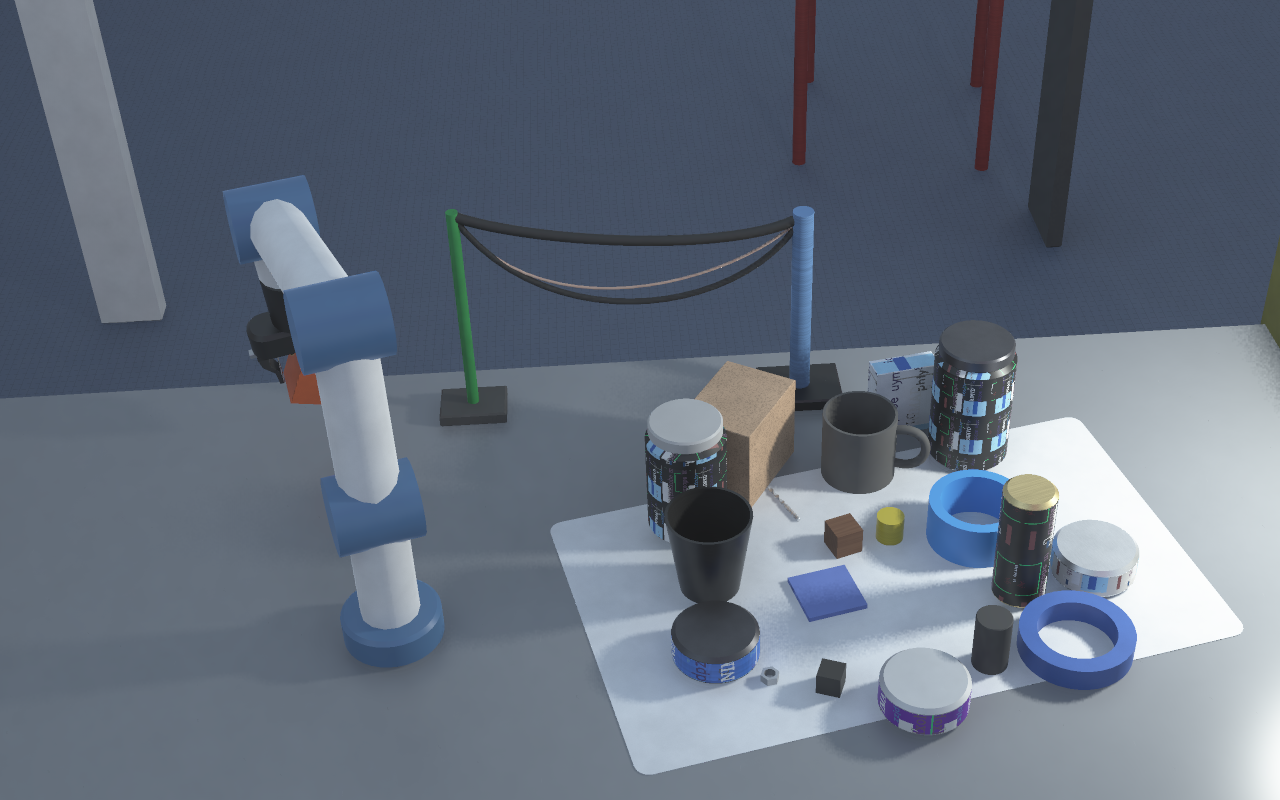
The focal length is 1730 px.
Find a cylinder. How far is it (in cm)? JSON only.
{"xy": [890, 526], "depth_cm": 177.6}
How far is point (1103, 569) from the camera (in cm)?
170.1
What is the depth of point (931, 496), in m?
1.778
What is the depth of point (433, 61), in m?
4.110
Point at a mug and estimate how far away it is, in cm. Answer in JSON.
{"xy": [868, 453], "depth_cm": 182.6}
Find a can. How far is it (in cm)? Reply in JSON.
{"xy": [715, 642], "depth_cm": 164.0}
